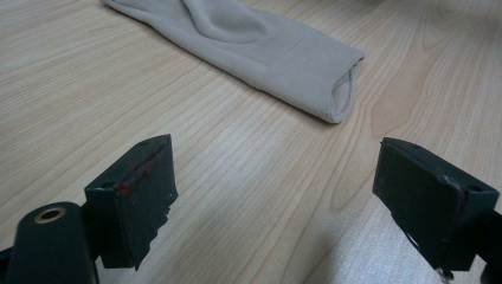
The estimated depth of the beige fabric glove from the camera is 20.0 centimeters.
